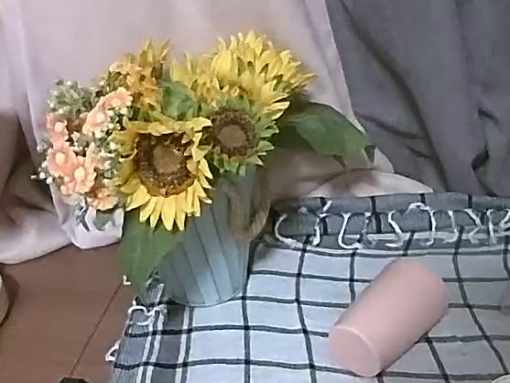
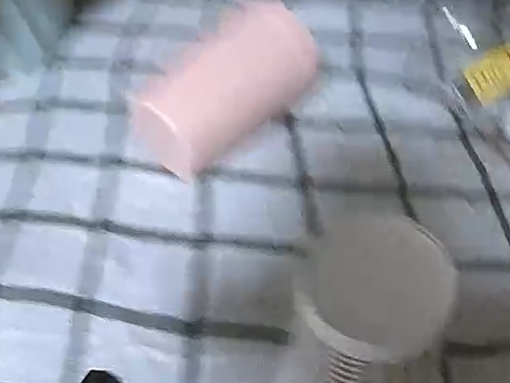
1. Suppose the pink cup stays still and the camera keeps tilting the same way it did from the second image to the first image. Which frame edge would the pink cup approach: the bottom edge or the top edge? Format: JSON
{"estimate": "the bottom edge"}
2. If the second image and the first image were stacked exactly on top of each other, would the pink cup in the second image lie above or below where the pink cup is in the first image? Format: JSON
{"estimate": "above"}
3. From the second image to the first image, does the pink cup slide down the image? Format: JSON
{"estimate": "yes"}
